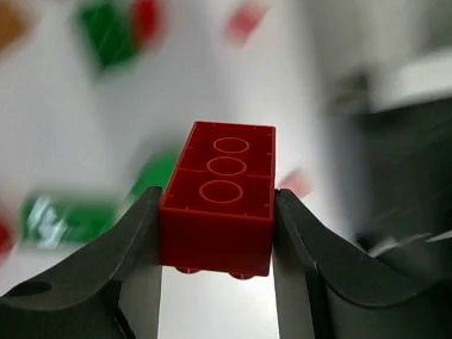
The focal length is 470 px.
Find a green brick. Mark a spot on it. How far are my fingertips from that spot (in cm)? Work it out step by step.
Where the fingertips would meet: at (218, 197), depth ≈ 14.9 cm
Green brick: at (57, 219), depth ≈ 31.4 cm
Ahead = object depth − fingertip depth = 31.4 − 14.9 = 16.5 cm
Right of the fingertips ≈ -11.1 cm
Down from the fingertips ≈ 3.9 cm
Total distance = √(ahead² + right² + down²) = √(16.5² + (-11.1)² + 3.9²) = 20.3 cm
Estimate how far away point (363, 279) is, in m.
0.076
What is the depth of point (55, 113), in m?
0.312
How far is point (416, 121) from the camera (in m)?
0.192
